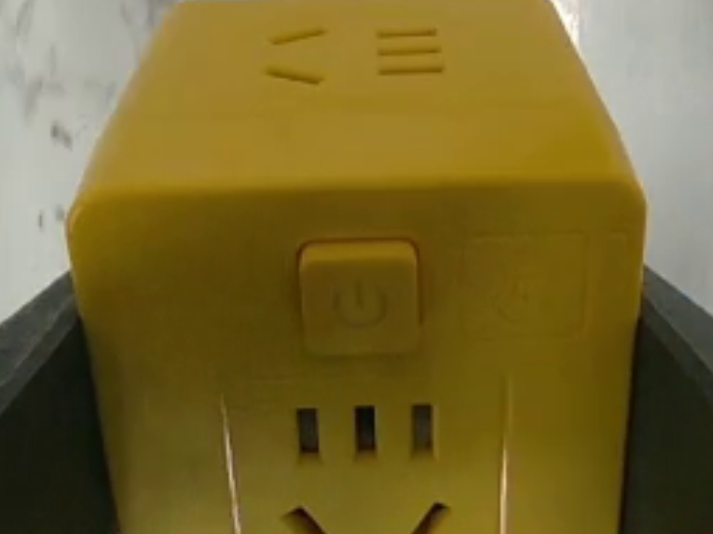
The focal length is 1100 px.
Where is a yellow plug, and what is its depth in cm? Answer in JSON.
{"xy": [359, 219], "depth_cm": 10.9}
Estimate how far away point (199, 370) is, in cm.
11.6
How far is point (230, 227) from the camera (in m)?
0.110
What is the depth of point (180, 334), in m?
0.114
